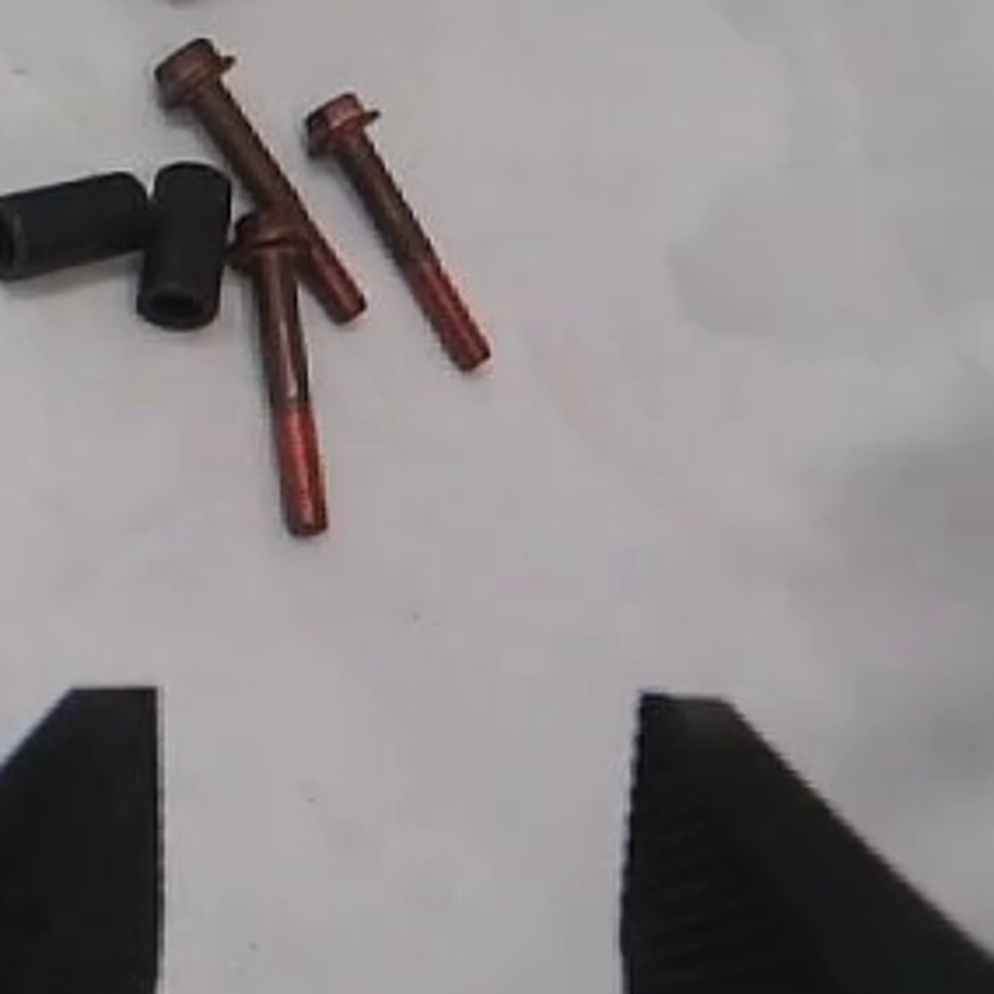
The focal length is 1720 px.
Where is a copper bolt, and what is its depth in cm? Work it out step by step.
Pixel: (341, 120)
Edge pixels: (328, 102), (458, 369)
Size in pixels = √((458 - 328)² + (369 - 102)²) = 297 px
Real size ≈ 7.2 cm
Depth = focal length · real size / size in pixels = 1720 · 7.2 / 297 = 41.7 cm
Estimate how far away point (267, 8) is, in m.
0.44
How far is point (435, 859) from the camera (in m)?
0.36
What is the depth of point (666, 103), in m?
0.52
